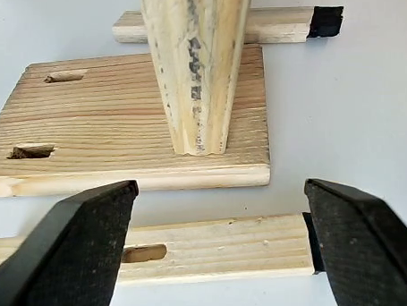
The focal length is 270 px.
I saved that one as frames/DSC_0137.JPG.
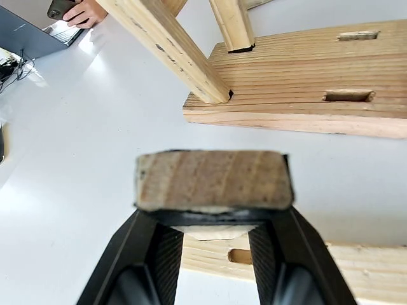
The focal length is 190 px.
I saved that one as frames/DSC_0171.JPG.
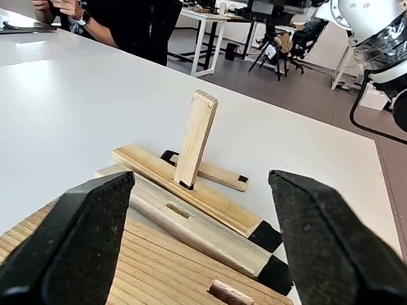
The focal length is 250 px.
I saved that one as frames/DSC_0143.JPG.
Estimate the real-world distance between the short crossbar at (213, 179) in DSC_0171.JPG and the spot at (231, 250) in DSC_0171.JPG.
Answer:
around 13.1cm
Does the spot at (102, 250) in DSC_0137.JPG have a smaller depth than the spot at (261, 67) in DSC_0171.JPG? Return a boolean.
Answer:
true
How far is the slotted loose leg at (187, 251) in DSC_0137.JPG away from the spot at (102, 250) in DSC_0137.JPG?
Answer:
around 8.9cm
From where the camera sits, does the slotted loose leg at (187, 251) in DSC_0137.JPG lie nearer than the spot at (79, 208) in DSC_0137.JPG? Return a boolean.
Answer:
false
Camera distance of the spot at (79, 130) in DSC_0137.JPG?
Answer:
around 22.1cm
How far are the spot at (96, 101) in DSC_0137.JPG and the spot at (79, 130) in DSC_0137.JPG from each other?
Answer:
around 3.1cm
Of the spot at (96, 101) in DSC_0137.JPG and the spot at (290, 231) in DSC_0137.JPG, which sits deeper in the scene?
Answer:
the spot at (96, 101) in DSC_0137.JPG
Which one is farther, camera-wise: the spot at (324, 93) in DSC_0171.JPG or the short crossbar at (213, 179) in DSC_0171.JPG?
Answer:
the spot at (324, 93) in DSC_0171.JPG
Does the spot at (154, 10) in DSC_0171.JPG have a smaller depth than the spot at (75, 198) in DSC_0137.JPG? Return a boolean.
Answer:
false
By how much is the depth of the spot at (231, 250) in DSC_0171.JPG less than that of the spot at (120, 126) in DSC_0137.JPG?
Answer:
5.4cm
